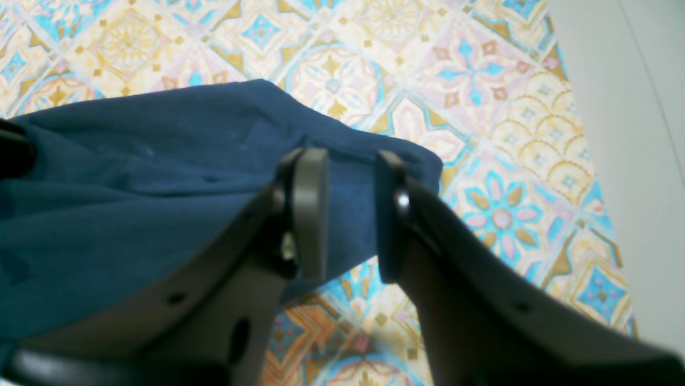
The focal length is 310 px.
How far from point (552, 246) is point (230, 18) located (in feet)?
1.120

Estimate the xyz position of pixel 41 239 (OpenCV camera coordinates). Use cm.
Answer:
(-21.3, 3.3, 21.6)

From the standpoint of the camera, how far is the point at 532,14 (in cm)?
27.9

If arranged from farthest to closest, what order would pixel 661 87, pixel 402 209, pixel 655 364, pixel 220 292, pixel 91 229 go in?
pixel 661 87 > pixel 91 229 > pixel 402 209 > pixel 220 292 > pixel 655 364

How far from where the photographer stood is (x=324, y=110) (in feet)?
0.867

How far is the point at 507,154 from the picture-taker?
253 mm

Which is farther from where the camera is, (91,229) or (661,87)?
(661,87)

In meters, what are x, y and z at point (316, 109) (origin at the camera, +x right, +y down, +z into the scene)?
(-0.022, -0.072, 0.265)

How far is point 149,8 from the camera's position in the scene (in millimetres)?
288

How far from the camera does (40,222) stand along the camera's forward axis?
218mm

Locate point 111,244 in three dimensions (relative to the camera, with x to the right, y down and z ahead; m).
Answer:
(-0.164, 0.037, 0.218)

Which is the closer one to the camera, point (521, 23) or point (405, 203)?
point (405, 203)

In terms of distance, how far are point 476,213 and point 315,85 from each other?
0.571 ft

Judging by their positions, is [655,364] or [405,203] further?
[405,203]

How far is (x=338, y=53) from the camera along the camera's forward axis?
276mm

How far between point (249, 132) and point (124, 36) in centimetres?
17.0

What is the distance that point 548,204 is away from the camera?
243mm

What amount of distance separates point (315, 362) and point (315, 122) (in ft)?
0.594

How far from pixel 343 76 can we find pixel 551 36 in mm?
193

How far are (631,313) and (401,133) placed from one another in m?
0.221

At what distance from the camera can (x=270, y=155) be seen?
9.16 inches

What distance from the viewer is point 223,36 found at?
281 millimetres

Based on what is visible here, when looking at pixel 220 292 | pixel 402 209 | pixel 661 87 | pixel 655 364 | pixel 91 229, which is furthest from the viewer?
pixel 661 87
